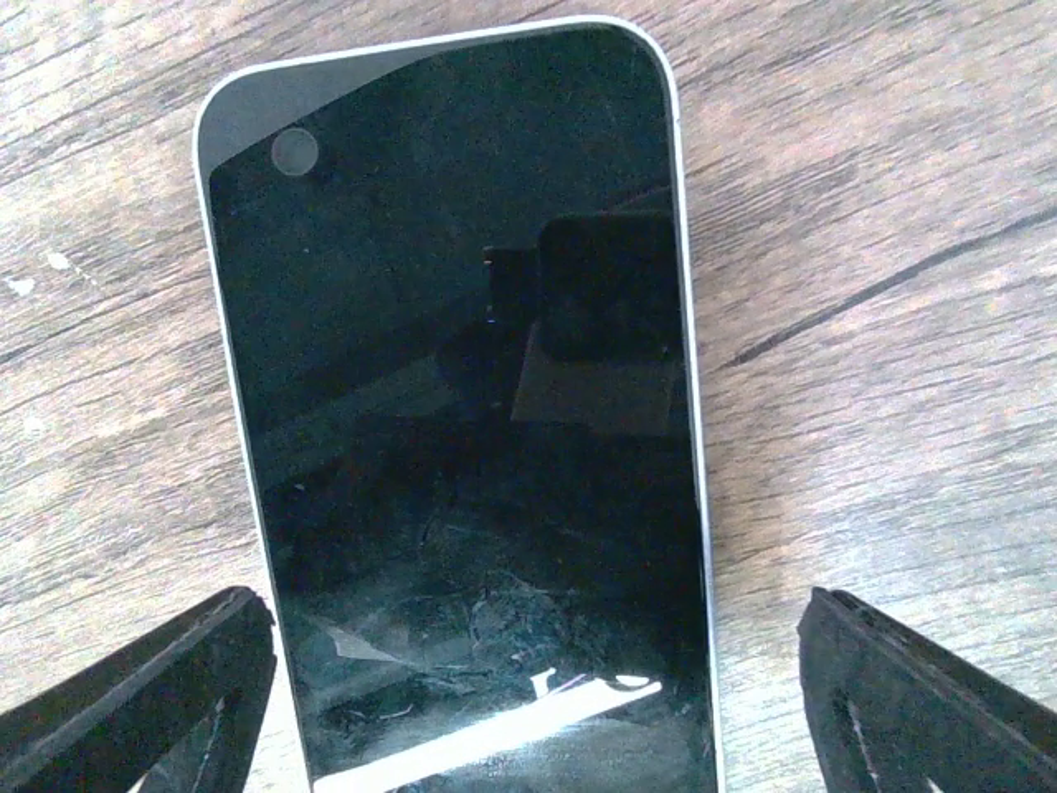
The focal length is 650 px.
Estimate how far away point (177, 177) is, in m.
0.104
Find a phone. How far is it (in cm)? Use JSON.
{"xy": [446, 218], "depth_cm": 9.3}
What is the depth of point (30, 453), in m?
0.116
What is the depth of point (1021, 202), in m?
0.093
